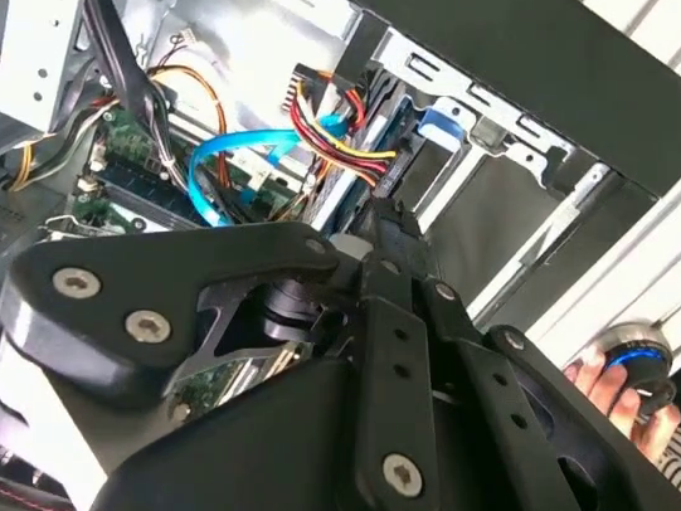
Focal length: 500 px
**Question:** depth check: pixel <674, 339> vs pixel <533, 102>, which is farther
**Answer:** pixel <674, 339>

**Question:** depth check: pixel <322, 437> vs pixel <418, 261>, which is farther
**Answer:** pixel <418, 261>

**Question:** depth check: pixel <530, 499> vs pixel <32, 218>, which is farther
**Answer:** pixel <32, 218>

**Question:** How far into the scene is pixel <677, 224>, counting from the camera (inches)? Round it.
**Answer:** 15 inches

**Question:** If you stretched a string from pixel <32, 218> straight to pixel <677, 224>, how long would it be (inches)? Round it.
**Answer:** 19 inches

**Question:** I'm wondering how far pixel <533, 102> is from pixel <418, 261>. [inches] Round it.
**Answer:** 3 inches

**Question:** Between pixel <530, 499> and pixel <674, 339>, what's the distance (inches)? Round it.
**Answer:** 18 inches

